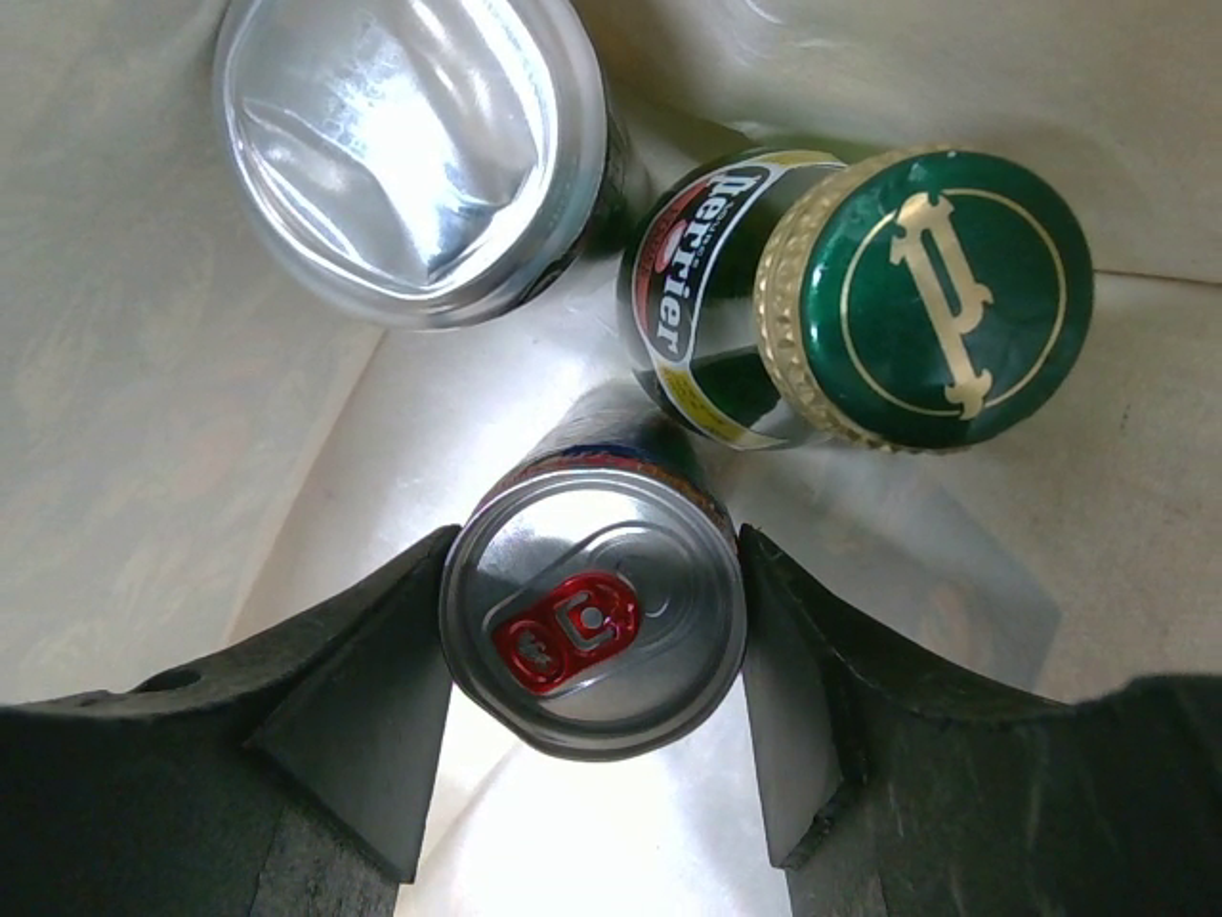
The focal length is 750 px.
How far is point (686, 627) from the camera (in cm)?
12.4
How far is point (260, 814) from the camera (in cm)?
6.7
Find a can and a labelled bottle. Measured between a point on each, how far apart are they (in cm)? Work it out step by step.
Can: at (596, 606), depth ~ 12.2 cm
Labelled bottle: at (892, 300), depth ~ 6.2 cm
Gap in the image plane ~ 4.6 cm
Depth gap = 12.2 - 6.2 = 6.0 cm
Distance = sqrt(gap in the image plane**2 + depth gap**2) = sqrt(4.6**2 + 6.0**2) = 7.6 cm
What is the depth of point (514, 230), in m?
0.102
